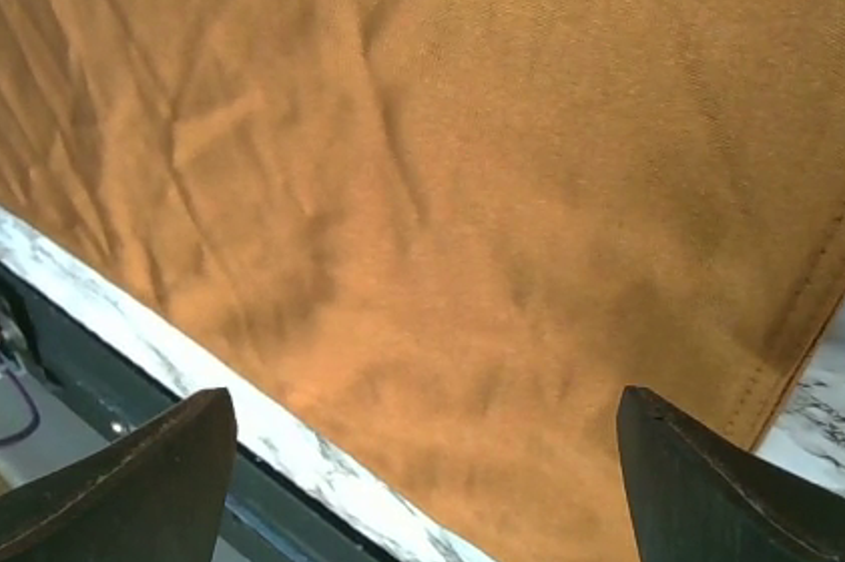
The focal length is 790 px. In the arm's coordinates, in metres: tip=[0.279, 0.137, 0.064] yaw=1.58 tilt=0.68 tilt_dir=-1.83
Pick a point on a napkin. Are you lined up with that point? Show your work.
Napkin: at (408, 79)
Where the gripper would land, going straight down: (564, 275)
Gap right in the picture ≈ -0.044 m
Gap up in the picture ≈ 0.035 m
Picture right, in the arm's axes = (cos(yaw), sin(yaw)) = (cos(1.58), sin(1.58)) = (-0.009, 1.000)
Picture up, in the arm's axes = (-sin(yaw), cos(yaw)) = (-1.000, -0.009)
Move = gap right × picture right + gap up × picture up = -0.044 × (-0.009, 1.000) + 0.035 × (-1.000, -0.009) = (-0.035, -0.044) m
Goal = tip + move = (0.279, 0.137) + (-0.035, -0.044) = (0.244, 0.093) m
Distance to move = √((-0.035)² + (-0.044)²) = 0.056 m
Lined up (within 0.02 m)? 0.056 ≥ 0.02, so no
